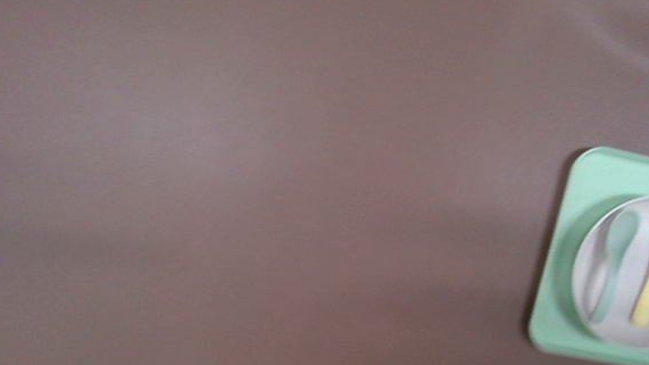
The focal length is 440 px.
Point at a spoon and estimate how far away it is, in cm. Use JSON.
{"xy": [623, 227], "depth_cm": 53.6}
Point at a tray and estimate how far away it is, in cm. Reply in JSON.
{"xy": [608, 176], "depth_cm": 54.7}
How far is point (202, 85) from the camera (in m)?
0.509
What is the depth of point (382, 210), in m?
0.541
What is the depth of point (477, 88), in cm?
52.6
